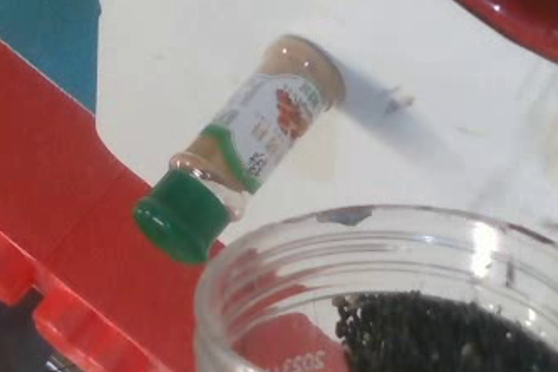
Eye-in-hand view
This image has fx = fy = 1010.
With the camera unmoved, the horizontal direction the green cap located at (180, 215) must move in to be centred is right.
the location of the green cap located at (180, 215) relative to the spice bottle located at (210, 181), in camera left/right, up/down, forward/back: 0.012 m to the left, 0.014 m down and 0.005 m back
